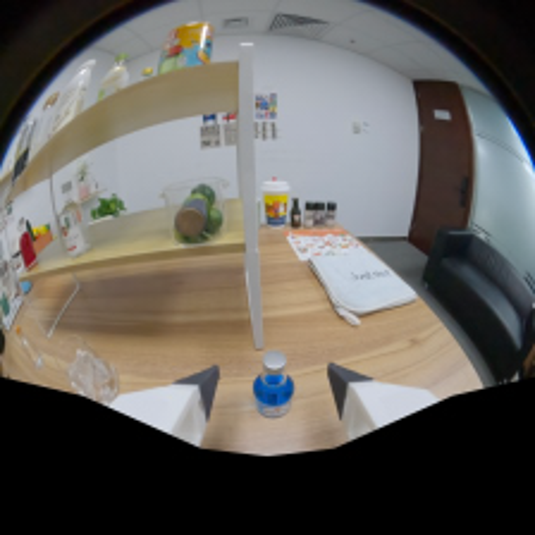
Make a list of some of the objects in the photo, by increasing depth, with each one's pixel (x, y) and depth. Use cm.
blue liquid bottle: [273, 390]; 16.3 cm
clear plastic container: [197, 211]; 16.8 cm
green avocado: [201, 189]; 17.1 cm
green avocado: [213, 225]; 18.8 cm
wooden shelf: [134, 237]; 21.5 cm
clear glass bottle: [330, 213]; 65.7 cm
clear glass bottle: [309, 220]; 66.1 cm
green potted plant: [113, 206]; 109.9 cm

